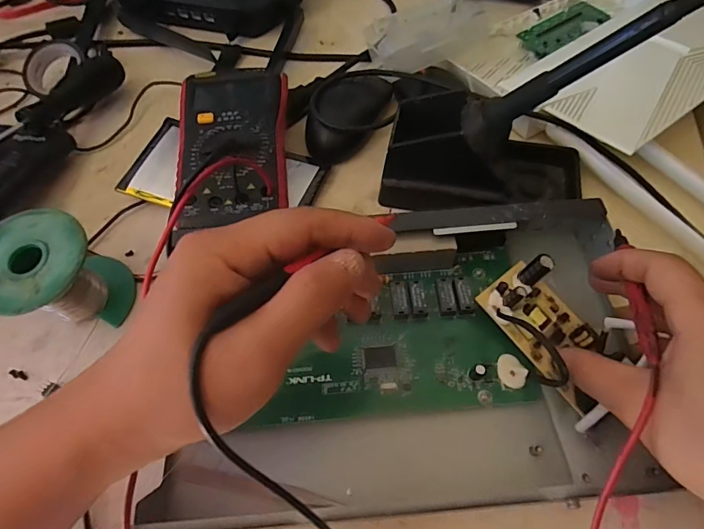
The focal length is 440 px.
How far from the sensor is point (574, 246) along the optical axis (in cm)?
33.4

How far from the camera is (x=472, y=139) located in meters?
0.303

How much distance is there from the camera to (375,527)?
24.5 cm

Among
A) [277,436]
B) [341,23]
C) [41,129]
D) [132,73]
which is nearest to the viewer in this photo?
[277,436]

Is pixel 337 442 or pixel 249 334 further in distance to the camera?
pixel 337 442

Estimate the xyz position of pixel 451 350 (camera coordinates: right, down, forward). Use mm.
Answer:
(64, 55, 285)

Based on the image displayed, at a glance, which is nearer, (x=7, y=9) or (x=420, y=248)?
(x=420, y=248)

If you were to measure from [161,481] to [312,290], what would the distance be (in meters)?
0.167

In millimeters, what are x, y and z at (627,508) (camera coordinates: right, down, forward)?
(153, 136, 246)

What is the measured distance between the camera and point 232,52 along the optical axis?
0.450m

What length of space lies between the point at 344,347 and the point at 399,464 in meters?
0.082

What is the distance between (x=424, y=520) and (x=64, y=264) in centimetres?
25.2

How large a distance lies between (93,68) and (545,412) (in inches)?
18.73

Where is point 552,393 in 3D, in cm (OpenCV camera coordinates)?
(12.3, 8.0, 27.3)

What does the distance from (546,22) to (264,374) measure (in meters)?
0.454

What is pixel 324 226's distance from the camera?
181 mm

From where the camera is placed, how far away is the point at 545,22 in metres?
0.439

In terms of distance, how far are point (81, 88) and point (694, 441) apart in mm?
504

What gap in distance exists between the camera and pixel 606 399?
8.61 inches

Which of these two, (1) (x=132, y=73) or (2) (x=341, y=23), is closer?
(1) (x=132, y=73)

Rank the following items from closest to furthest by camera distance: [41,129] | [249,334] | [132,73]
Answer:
[249,334] → [41,129] → [132,73]

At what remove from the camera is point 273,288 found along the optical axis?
169mm

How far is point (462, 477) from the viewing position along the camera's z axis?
276 millimetres
